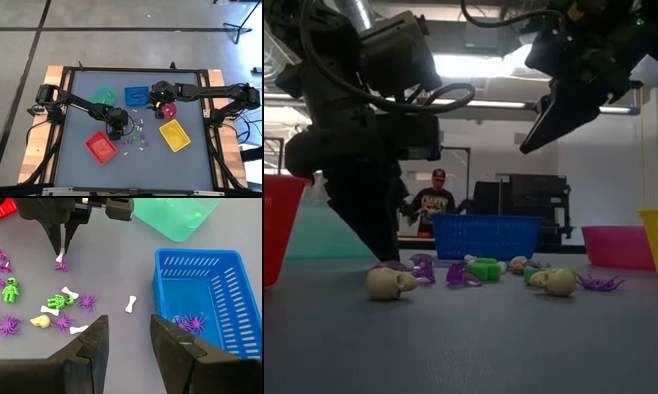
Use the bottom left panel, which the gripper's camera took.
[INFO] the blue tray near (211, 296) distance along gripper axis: 15.2 cm
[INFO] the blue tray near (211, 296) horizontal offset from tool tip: 13.8 cm right
